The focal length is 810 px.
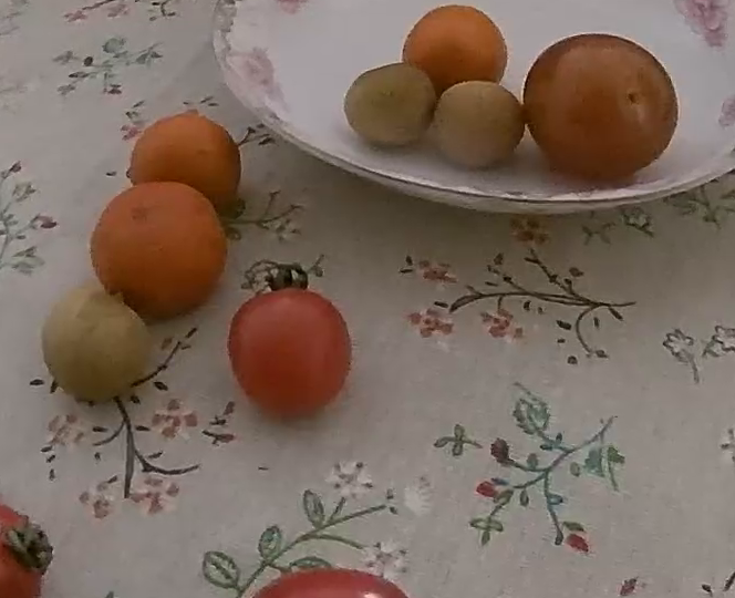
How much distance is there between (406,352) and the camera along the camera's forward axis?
0.208 metres

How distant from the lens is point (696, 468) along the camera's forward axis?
0.606ft

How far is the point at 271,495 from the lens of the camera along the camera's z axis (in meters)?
0.186

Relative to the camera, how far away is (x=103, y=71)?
297 mm

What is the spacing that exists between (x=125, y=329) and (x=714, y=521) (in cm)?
14.6

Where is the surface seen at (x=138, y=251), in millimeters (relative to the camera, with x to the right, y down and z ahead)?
(-57, -13, 203)

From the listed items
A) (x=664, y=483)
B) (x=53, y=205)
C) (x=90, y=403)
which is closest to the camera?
(x=664, y=483)

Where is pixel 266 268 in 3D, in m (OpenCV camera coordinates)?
(-0.028, -0.009, 0.229)

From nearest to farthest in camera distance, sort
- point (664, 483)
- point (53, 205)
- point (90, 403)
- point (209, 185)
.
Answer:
1. point (664, 483)
2. point (90, 403)
3. point (209, 185)
4. point (53, 205)

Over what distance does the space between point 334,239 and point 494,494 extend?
8.8 cm

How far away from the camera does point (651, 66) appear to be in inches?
8.37

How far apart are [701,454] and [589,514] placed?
3.4cm

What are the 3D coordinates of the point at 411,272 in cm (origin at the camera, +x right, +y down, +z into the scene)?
(1.2, -0.7, 22.4)

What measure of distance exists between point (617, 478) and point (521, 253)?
0.073 meters

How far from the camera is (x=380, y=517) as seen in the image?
18.1 cm

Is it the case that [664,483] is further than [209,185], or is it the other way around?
[209,185]

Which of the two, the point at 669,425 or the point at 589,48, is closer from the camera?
the point at 669,425

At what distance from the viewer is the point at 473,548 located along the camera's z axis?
0.175m

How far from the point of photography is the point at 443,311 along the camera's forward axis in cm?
21.5

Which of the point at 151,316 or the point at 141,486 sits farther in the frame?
the point at 151,316

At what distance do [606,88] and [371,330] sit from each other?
9.0 centimetres

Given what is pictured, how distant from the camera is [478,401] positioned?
0.198 metres

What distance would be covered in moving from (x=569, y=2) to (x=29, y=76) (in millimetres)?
208
